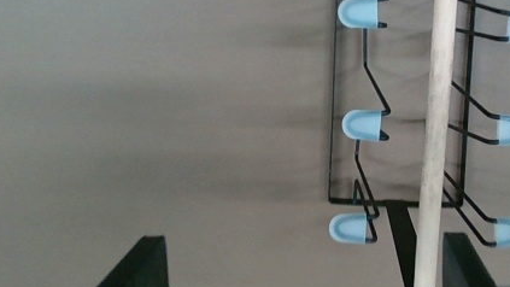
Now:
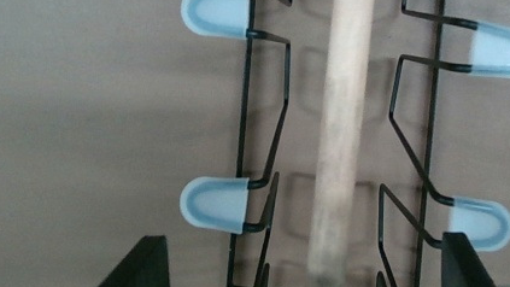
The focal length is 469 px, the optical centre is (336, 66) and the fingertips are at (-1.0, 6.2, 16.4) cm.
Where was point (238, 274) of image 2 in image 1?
[334, 188]
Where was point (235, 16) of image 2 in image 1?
[370, 16]
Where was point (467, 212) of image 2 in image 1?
[508, 123]
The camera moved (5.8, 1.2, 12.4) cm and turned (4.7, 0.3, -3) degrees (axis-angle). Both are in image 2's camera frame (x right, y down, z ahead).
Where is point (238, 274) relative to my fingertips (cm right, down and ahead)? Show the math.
In image 1: (334, 188)
Lens distortion: small
With the camera's turn undone = (334, 188) rotated by (-4.7, -0.3, 3) degrees = (324, 230)
Disparity in x = 324 − 238 = 86 px
Pixels from centre = 324 − 336 = -12 px
Depth = (focal length × move right − pixels from centre × move ahead) ÷ disparity = (469 × 5.8 − (-12) × 12.4) ÷ 86 = (2720.2 − (-148.8)) ÷ 86 = 2869 ÷ 86 = 33.4 cm
Right of the camera = (x − centre x) × depth ÷ focal length = (238 − 336) × 33.4 ÷ 469 = -7.0 cm
Down from the camera = (y − centre y) × depth ÷ focal length = (274 − 66) × 33.4 ÷ 469 = 14.8 cm
From the fingertips = (right, down, depth) − fingertips = (-7.0, 14.8, 33.4) − (-1.0, 6.2, 16.4) = (-6.0, 8.6, 17.0) cm
Between the fingers? no
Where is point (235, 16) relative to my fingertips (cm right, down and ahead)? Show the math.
In image 1: (370, 16)
Lens distortion: small
With the camera's turn undone = (370, 16) rotated by (-4.7, -0.3, 3) degrees = (369, 56)
Disparity in x = 369 − 235 = 134 px
Pixels from centre = 369 − 336 = 33 px
Depth = (focal length × move right − pixels from centre × move ahead) ÷ disparity = (469 × 5.8 − 33 × 12.4) ÷ 134 = (2720.2 − 409.2) ÷ 134 = 2311 ÷ 134 = 17.2 cm
Right of the camera = (x − centre x) × depth ÷ focal length = (235 − 336) × 17.2 ÷ 469 = -3.7 cm
Down from the camera = (y − centre y) × depth ÷ focal length = (16 − 66) × 17.2 ÷ 469 = -1.8 cm
From the fingertips = (right, down, depth) − fingertips = (-3.7, -1.8, 17.2) − (-1.0, 6.2, 16.4) = (-2.7, -8.0, 0.8) cm
Between the fingers? no
